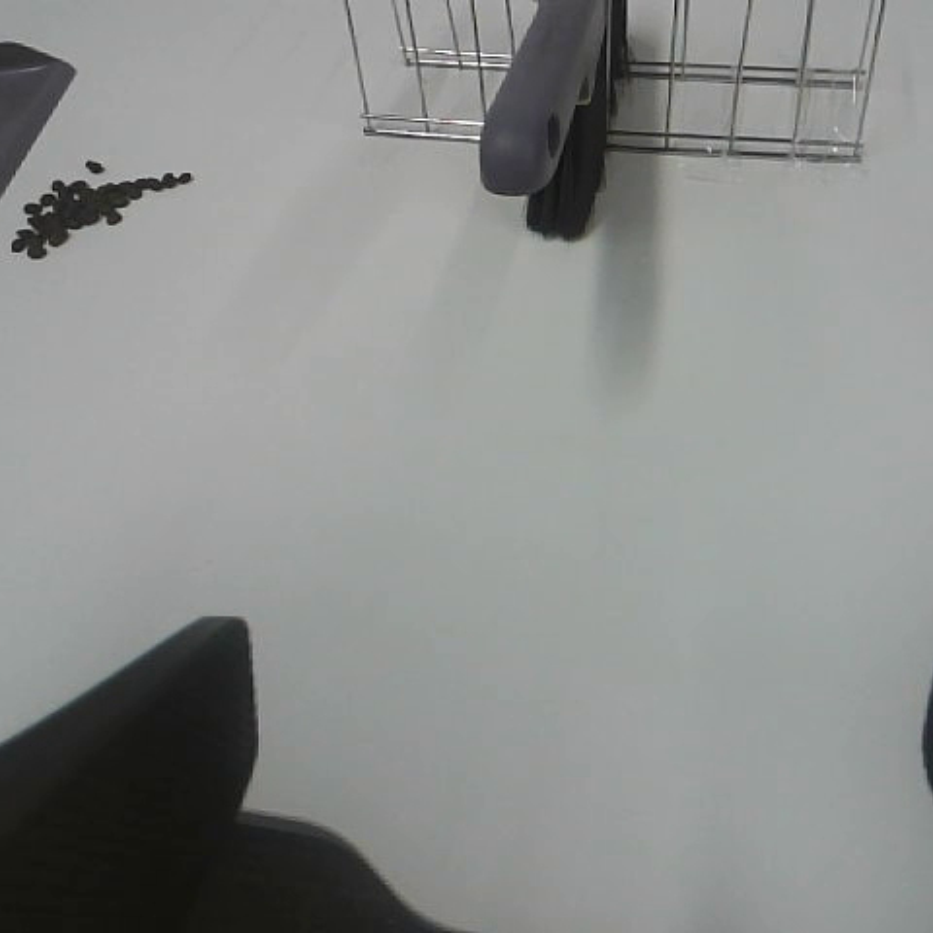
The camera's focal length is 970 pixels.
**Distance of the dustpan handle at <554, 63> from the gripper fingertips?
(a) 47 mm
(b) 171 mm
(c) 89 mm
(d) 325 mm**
d

